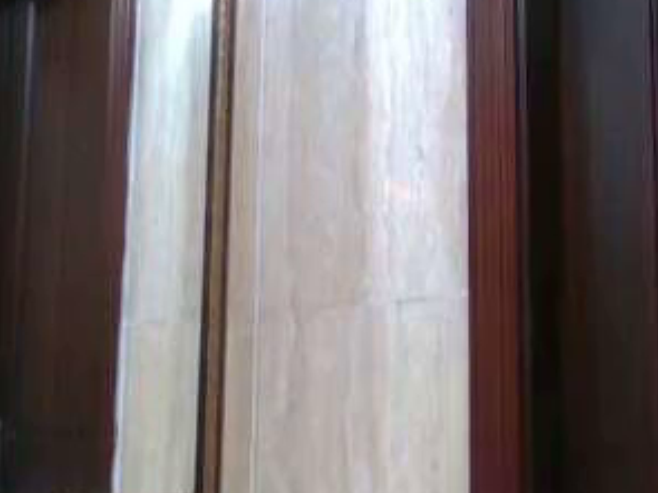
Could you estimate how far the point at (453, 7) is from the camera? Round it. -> around 106 centimetres
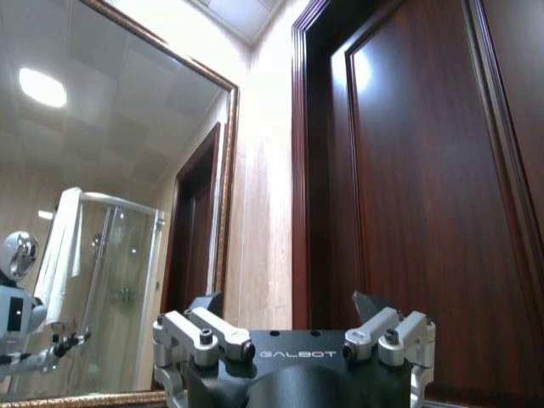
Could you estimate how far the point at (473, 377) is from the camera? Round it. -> around 59 centimetres
